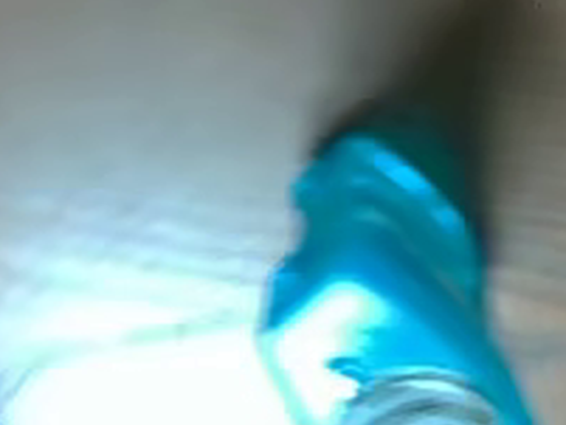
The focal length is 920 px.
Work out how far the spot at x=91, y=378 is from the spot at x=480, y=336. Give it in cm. 17.4 cm
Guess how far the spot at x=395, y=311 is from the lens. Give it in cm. 17.4 cm
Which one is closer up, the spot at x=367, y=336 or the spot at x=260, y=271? the spot at x=367, y=336
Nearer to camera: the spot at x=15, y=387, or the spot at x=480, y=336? the spot at x=480, y=336
